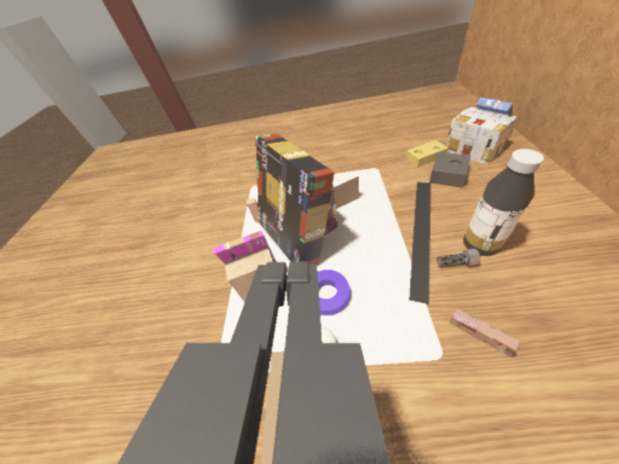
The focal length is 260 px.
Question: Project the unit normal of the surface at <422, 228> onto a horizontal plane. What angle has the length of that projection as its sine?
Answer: 0°

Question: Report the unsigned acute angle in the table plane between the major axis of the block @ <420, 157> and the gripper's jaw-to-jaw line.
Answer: 21°

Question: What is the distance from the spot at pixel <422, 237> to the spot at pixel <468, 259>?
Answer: 8 cm

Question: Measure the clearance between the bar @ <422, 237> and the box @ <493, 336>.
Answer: 3 cm

